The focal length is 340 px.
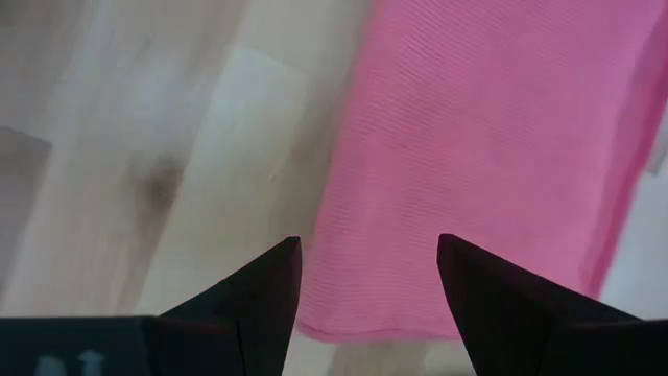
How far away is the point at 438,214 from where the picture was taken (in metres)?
0.155

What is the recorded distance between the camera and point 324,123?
136 millimetres

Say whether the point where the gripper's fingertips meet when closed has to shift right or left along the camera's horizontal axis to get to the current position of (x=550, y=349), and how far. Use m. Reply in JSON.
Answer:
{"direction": "right", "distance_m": 0.027}

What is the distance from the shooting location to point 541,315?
0.059m

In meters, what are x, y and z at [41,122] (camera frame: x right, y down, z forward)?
(-0.102, -0.024, 0.115)

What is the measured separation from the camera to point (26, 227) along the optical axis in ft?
0.393

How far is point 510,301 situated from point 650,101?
0.574 ft

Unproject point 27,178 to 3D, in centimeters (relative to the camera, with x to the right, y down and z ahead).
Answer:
(-10.8, -0.5, 11.7)

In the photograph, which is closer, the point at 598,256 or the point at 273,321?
the point at 273,321

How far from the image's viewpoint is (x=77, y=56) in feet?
0.375

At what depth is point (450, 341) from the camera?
0.554 ft

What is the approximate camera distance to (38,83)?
0.371ft

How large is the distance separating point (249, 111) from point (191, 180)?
35 millimetres

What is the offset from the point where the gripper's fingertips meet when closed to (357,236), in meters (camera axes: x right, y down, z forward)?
(-0.001, 0.001, 0.038)

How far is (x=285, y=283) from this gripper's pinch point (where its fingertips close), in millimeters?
35

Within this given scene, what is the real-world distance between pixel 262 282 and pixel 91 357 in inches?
1.47

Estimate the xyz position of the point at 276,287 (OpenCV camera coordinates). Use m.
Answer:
(-0.014, 0.022, 0.076)

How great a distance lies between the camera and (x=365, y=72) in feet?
0.448

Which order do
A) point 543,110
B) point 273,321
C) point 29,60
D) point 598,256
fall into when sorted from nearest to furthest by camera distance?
point 273,321, point 29,60, point 543,110, point 598,256

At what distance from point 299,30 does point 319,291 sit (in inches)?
4.23

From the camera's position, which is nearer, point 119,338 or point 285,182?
point 119,338

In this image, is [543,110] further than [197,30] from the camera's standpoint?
Yes

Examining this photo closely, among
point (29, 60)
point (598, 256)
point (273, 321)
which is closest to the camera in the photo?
point (273, 321)

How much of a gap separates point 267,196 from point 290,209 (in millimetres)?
11

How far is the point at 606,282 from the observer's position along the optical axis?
18.5 centimetres

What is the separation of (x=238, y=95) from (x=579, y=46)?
0.156 metres

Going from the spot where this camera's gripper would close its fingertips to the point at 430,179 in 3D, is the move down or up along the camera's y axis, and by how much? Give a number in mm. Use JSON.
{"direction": "up", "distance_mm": 25}
